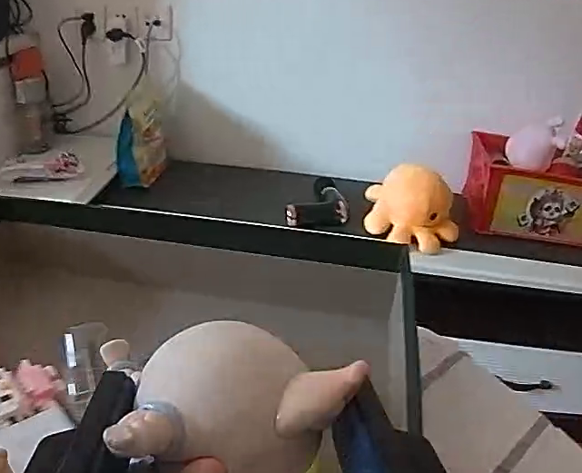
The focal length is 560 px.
Prompt: Which is farther away in this picture, the pig doll located at (232, 398) or point (95, 298)?
Response: Point (95, 298).

Prompt: Estimate depth: the dark-walled storage box located at (187, 230). A rough figure will do.
Response: 14 inches.

Prompt: Can you tell how far point (169, 247) is from the camera? A rough figure will do.
Response: 14 inches.

